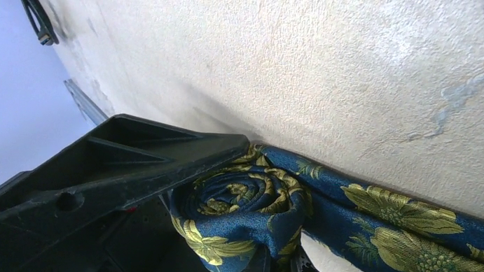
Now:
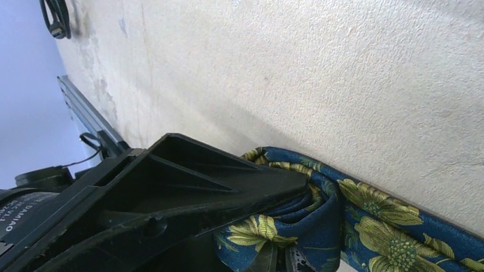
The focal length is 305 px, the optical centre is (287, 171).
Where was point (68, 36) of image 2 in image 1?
[56, 41]
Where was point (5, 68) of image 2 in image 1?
[14, 80]
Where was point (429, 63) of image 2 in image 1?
[335, 33]
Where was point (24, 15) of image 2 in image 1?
[19, 25]
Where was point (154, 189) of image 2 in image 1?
moved
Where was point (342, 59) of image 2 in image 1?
[260, 37]
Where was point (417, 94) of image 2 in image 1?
[333, 69]
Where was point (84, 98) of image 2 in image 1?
[89, 98]
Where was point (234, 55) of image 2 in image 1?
[177, 45]
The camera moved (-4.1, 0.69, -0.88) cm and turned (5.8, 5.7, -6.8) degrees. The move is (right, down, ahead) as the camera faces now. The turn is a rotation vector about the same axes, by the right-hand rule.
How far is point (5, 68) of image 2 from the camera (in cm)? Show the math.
Same point in image 1: (14, 80)
Lens distortion: too large to triangulate
Depth by eye ~ 52.8 cm
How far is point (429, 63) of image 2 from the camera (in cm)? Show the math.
Same point in image 1: (335, 33)
Lens distortion: small
Without the rotation = (335, 33) rotated by (-5.8, -5.7, 6.8) degrees = (316, 75)
Disparity in x = 316 - 429 = -113 px
Pixels from centre = 316 - 287 = 29 px
Depth = (focal length * move right - pixels from centre * move ahead) / disparity = (305 * (-4.1) - 29 * (-0.88)) / (-113) = (-1250.5 - (-25.52)) / (-113) = -1224.98 / (-113) = 10.8 cm
